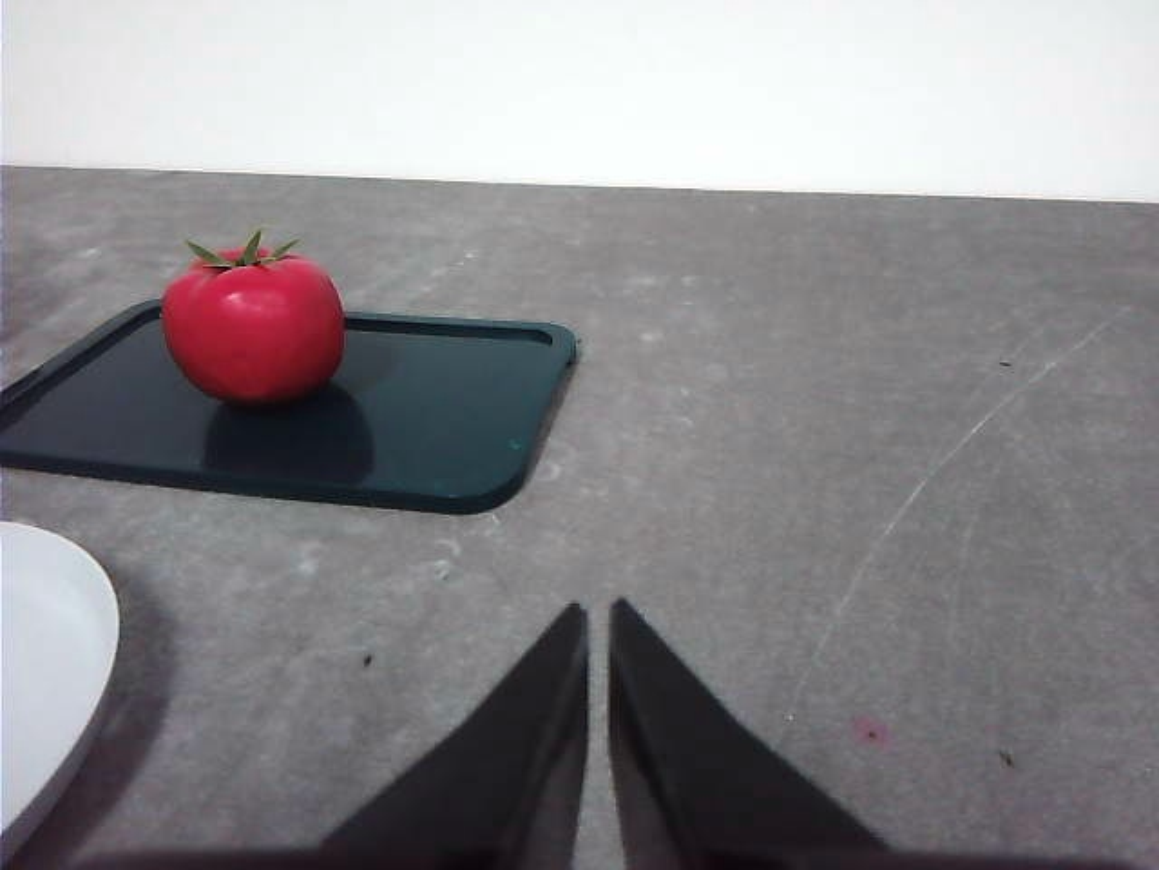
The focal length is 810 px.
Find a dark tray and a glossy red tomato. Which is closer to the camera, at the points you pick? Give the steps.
Dark tray: at (431, 412), depth ≈ 39.0 cm
Glossy red tomato: at (250, 318), depth ≈ 35.4 cm
Comparison: 35.4 < 39.0
Answer: glossy red tomato
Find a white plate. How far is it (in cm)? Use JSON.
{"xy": [62, 624], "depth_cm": 27.3}
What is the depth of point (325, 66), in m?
0.688
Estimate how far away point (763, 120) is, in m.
0.658
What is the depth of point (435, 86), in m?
0.683
